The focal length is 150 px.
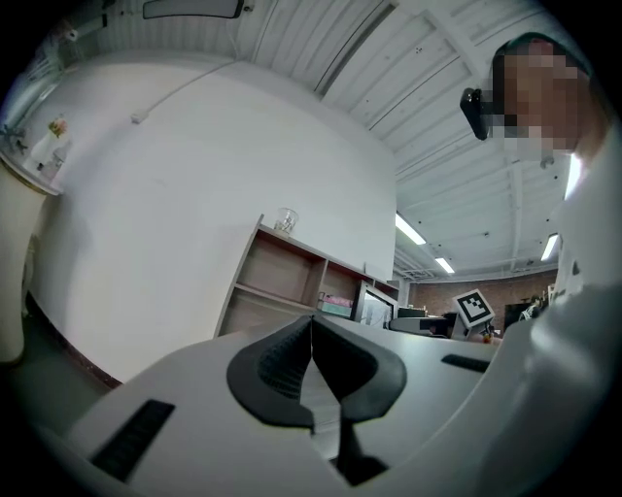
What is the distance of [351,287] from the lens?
31.43 inches

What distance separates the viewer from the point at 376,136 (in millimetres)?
1402

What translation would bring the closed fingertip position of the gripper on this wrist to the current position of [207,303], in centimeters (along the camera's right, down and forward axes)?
(-40.7, 16.7, 37.2)

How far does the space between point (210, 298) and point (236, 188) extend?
49.0cm

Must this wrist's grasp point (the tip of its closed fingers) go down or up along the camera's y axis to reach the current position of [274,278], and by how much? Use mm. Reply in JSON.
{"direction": "down", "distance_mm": 85}

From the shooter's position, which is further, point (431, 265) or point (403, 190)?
point (431, 265)

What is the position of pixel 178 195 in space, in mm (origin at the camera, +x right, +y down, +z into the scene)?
(-568, -222, 488)

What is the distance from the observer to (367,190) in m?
1.05

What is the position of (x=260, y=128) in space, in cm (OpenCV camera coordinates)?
(-30.0, -72.3, 72.7)

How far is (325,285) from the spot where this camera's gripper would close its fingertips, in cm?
63.6

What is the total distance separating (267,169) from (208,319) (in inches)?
29.55

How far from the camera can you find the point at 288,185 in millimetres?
738

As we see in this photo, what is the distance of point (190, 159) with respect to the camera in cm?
52.4

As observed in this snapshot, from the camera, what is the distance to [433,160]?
4.512 feet

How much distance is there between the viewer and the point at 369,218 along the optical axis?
0.99 m

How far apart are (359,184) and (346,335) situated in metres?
1.12

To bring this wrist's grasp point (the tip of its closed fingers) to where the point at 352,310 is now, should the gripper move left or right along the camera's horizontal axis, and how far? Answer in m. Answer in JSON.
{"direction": "right", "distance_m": 0.066}

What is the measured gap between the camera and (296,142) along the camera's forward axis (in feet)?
2.71

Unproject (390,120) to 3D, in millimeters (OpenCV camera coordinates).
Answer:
(864, -1367, 1177)

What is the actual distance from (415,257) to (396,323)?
185.56 inches

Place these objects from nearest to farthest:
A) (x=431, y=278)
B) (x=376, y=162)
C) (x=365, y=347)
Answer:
(x=365, y=347) → (x=376, y=162) → (x=431, y=278)

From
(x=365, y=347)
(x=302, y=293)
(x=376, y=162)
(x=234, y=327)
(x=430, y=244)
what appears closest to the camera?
(x=365, y=347)

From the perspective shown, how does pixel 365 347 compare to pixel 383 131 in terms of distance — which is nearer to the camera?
pixel 365 347

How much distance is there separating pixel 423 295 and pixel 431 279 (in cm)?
73.4

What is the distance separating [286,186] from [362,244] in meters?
0.57

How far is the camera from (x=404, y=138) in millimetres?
1295
